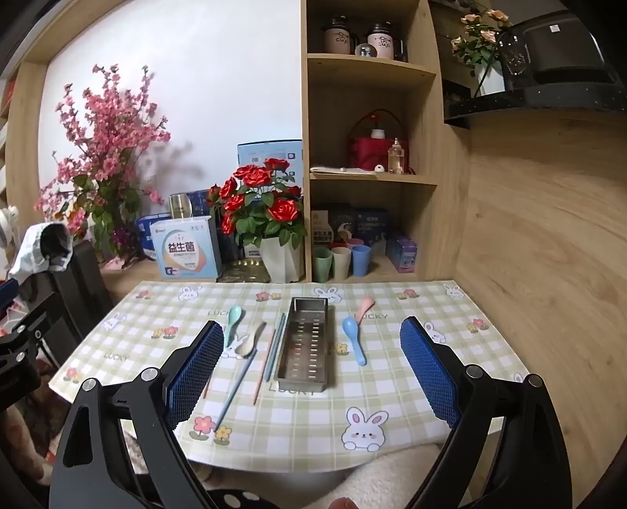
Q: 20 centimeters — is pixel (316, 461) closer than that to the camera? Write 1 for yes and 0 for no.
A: 0
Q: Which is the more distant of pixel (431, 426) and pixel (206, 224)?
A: Pixel (206, 224)
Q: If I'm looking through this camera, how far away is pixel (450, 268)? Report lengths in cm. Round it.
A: Around 79 centimeters
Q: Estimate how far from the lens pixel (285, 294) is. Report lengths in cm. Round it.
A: Around 75 centimeters
